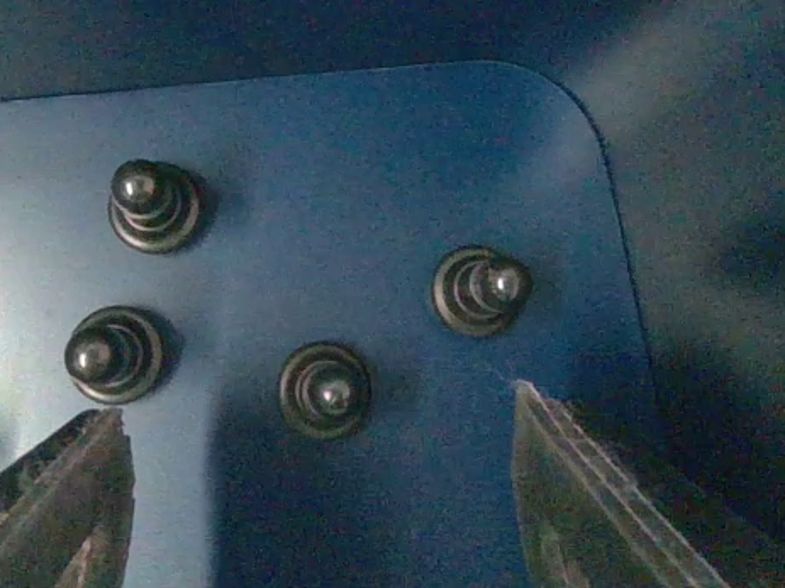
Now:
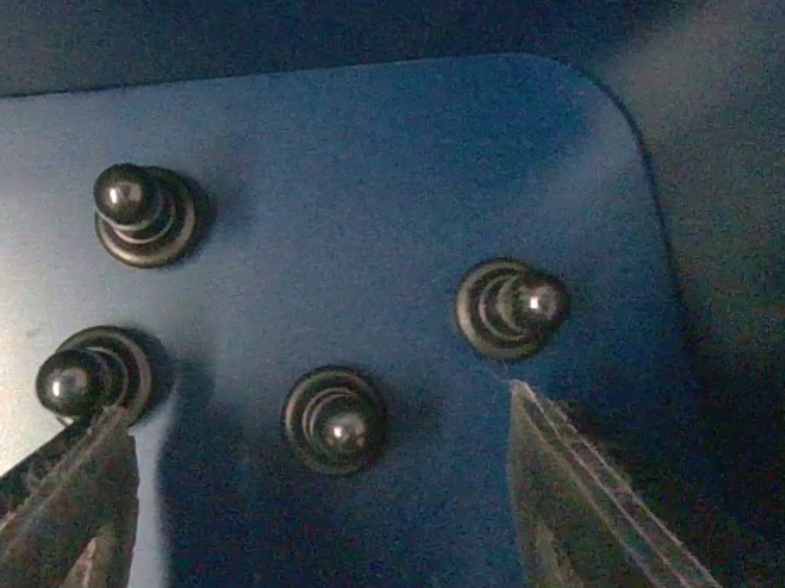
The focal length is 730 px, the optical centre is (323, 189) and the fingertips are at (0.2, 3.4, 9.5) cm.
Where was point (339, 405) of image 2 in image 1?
[328, 374]
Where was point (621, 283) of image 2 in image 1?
[578, 267]
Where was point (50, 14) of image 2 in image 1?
[68, 29]
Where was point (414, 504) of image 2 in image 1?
[395, 464]
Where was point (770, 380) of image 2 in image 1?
[708, 355]
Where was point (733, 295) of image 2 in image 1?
[676, 280]
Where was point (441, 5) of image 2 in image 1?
[423, 21]
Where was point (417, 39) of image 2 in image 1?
[403, 48]
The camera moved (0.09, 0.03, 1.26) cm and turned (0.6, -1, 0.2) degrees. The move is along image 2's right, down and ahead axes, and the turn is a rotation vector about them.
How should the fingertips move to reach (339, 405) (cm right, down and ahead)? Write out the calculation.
In image 1: (328, 374)
Lens distortion: small
With the camera's turn undone = (328, 374) rotated by (-0.6, 1, -0.2) degrees = (341, 382)
Disparity in y = 382 - 405 = -23 px
Pixels from centre = 382 - 189 = 193 px
Depth = (focal length * move down - pixels from centre * move ahead) / disparity = (730 * 0.03 - 193 * 1.26) / (-23) = (21.9 - 243.18) / (-23) = -221.28 / (-23) = 9.6 cm
Right of the camera = (x - centre x) * depth / focal length = (339 - 323) * 9.6 / 730 = 0.2 cm
Down from the camera = (y - centre y) * depth / focal length = (405 - 189) * 9.6 / 730 = 2.8 cm
Offset = (right, down, depth) - fingertips = (0.2, 2.8, 9.6) - (0.2, 3.4, 9.5) = (0.0, -0.6, 0.1) cm
Would closing now pinch that exact spot? yes
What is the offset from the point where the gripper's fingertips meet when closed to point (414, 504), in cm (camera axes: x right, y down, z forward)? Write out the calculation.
In image 1: (395, 464)
Lens distortion: small
With the camera's turn undone = (395, 464) rotated by (-0.6, 1, -0.2) degrees = (409, 473)
Disparity in y = 473 - 504 = -31 px
Pixels from centre = 473 - 189 = 284 px
Depth = (focal length * move down - pixels from centre * move ahead) / disparity = (730 * 0.03 - 284 * 1.26) / (-31) = (21.9 - 357.84) / (-31) = -335.94 / (-31) = 10.8 cm
Right of the camera = (x - centre x) * depth / focal length = (414 - 323) * 10.8 / 730 = 1.3 cm
Down from the camera = (y - centre y) * depth / focal length = (504 - 189) * 10.8 / 730 = 4.7 cm
Offset = (right, down, depth) - fingertips = (1.3, 4.7, 10.8) - (0.2, 3.4, 9.5) = (1.1, 1.3, 1.3) cm
Would closing now pinch that exact spot? maybe
